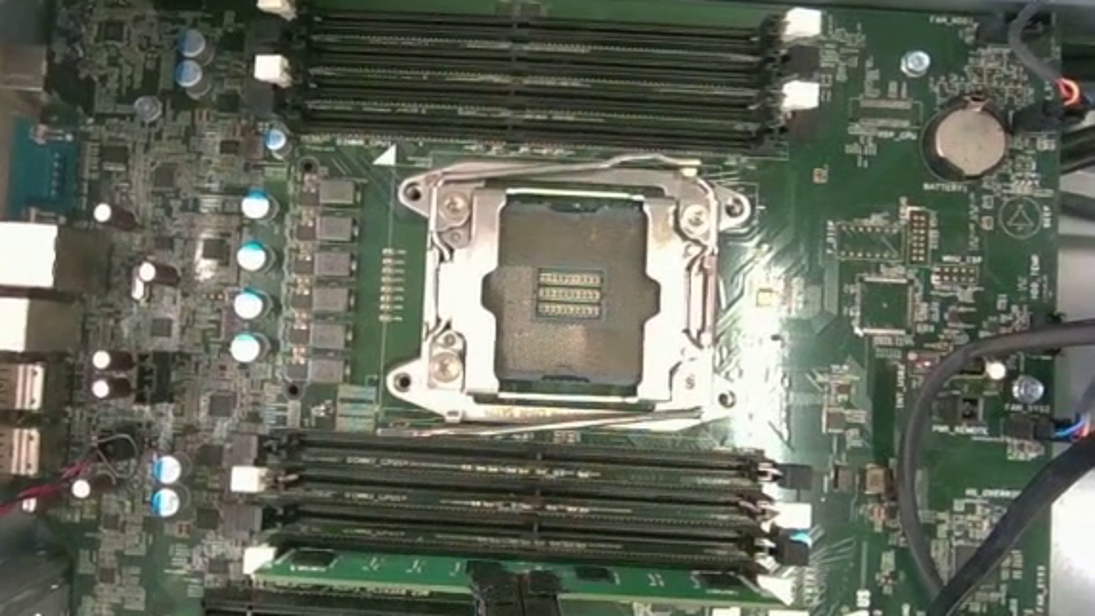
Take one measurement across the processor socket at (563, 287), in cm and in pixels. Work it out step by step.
True size ≈ 8.4 cm
Edges: (425, 287), (716, 287)
Apparent size = 716 − 425 = 291 px
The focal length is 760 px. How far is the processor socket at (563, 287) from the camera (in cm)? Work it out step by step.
Distance from the camera = focal length × true size / apparent size = 760 × 8.4 / 291 = 21.9 cm
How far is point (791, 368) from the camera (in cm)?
22.1
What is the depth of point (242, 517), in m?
0.204
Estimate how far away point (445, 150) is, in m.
0.226
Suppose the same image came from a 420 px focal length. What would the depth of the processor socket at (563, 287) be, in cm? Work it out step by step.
Distance from the camera = focal length × true size / apparent size = 420 × 8.4 / 291 = 12.1 cm
